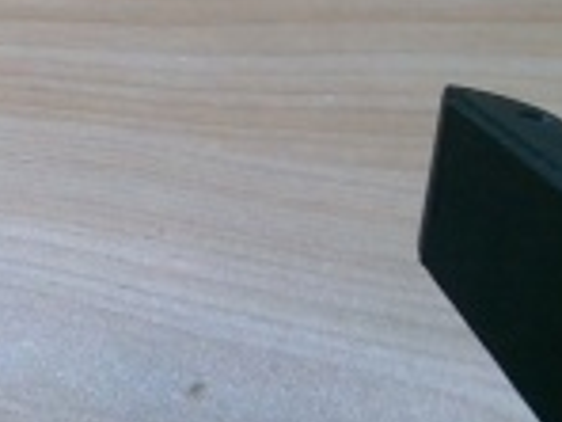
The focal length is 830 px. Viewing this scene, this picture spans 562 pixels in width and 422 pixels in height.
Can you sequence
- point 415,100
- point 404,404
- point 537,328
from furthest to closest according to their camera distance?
point 415,100 → point 404,404 → point 537,328

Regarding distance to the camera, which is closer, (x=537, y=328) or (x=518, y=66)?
(x=537, y=328)

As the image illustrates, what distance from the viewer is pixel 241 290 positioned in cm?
14.9

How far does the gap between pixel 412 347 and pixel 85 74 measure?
8.7 cm

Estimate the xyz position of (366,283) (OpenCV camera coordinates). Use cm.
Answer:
(1.4, 1.2, 15.3)

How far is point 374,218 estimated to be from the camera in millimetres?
162

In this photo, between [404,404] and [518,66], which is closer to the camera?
[404,404]

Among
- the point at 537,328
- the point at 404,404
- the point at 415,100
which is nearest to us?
the point at 537,328

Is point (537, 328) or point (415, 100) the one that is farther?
point (415, 100)

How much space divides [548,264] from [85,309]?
3.24 inches

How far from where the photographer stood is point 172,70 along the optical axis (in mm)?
179

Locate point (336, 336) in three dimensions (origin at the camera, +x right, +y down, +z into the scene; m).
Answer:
(0.008, 0.021, 0.146)

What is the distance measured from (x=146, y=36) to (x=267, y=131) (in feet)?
0.13

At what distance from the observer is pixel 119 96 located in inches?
6.81

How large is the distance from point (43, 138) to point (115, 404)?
0.06 meters

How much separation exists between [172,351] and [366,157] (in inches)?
2.26

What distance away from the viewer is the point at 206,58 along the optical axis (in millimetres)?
183

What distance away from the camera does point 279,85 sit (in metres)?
0.18

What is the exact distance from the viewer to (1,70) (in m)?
0.17

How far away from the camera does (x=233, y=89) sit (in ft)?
0.58

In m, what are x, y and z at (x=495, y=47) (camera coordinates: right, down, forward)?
(0.047, -0.037, 0.194)

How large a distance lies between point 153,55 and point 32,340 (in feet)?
0.24

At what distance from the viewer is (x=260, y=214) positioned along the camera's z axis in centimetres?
15.9
